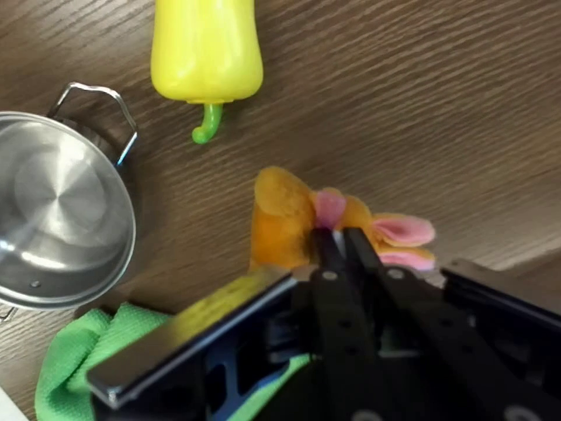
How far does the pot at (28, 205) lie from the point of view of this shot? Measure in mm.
229 millimetres
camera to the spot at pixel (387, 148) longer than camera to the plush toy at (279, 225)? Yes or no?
Yes
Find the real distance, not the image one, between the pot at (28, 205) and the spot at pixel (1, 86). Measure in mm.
62 millimetres
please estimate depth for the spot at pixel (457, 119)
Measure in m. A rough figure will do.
0.21 metres
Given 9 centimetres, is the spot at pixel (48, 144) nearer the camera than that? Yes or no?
No
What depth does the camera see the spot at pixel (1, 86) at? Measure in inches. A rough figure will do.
8 inches
